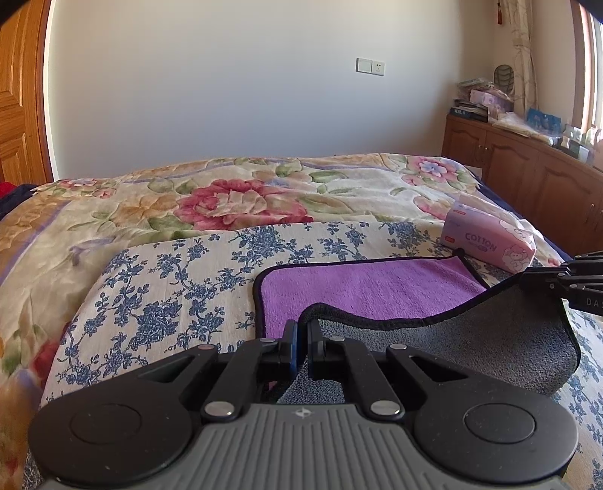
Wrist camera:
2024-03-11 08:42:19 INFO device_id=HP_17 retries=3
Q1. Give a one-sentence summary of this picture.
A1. A black gripper is in a bedroom, in front of a bed with floral covers, a two-toned cloth and a pink pack on it.

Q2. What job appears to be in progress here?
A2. Folding or unfolding a cloth

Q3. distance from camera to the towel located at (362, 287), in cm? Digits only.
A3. 29.7

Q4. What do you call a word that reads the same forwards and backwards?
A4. It is called a palindrome.

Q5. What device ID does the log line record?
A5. HP_17

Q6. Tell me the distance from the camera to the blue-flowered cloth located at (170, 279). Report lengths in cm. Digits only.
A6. 30.0

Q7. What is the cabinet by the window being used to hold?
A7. Assorted items, including a stack and some small containers, are on top of the cabinet.

